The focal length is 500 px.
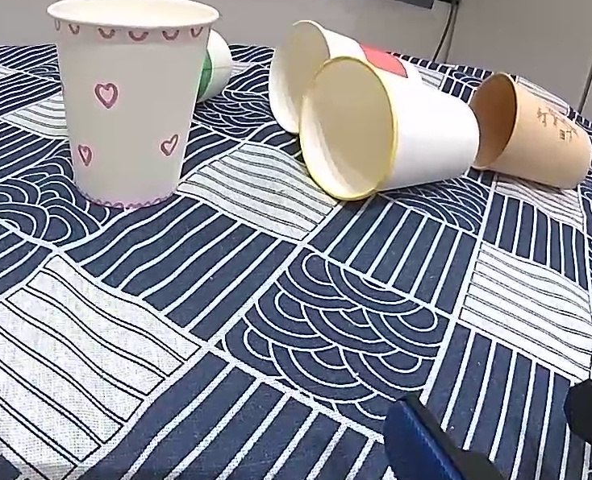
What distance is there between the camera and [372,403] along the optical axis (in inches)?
6.32

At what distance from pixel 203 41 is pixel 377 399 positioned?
0.510ft

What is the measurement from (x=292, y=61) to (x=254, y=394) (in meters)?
0.234

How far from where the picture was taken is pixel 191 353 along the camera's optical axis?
0.530ft

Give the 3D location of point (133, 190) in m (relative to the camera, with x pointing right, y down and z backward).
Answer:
(-0.073, -0.023, -0.215)

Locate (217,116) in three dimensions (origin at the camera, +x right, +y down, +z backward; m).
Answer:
(-0.051, -0.084, -0.325)

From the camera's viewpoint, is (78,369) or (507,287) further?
(507,287)

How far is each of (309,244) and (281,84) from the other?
0.150m

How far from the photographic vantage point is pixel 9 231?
0.628 ft

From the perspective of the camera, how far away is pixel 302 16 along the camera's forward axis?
1.020m

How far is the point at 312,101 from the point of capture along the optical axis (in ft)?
0.873

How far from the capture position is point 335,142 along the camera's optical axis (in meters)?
0.263

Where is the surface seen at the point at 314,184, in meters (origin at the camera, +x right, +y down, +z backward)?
(0.010, -0.030, -0.271)

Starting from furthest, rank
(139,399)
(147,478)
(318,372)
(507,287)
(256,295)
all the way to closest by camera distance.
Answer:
(507,287) > (256,295) > (318,372) > (139,399) > (147,478)

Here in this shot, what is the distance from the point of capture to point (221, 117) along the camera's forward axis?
0.326 meters

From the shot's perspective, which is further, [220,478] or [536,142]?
[536,142]

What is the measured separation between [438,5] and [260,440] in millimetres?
1188

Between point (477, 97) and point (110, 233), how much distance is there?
28.1 centimetres

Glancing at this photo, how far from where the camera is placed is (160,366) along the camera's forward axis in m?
0.153

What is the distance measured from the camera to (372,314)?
0.197 m

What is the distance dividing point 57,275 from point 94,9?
12.6cm

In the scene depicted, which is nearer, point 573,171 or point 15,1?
point 573,171

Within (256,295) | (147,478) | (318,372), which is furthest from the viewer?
(256,295)
